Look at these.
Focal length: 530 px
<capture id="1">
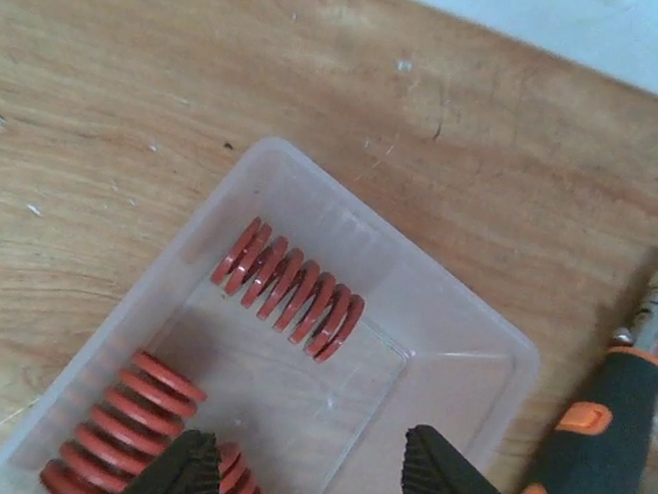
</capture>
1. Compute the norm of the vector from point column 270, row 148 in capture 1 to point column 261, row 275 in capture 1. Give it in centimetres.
Around 5.2 cm
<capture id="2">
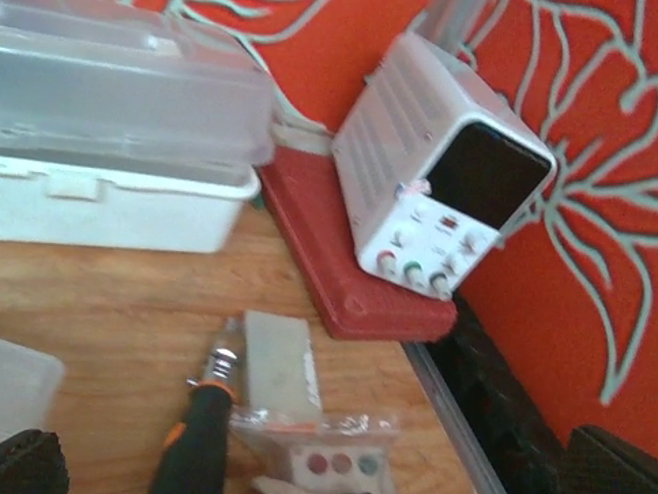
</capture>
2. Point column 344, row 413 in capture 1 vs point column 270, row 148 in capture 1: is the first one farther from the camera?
Yes
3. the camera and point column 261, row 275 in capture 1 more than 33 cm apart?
No
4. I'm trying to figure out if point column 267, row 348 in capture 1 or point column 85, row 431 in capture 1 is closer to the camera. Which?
Point column 85, row 431 in capture 1
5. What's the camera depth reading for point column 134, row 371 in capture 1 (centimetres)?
Around 17.0 cm
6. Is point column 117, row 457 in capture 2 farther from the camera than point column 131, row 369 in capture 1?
Yes
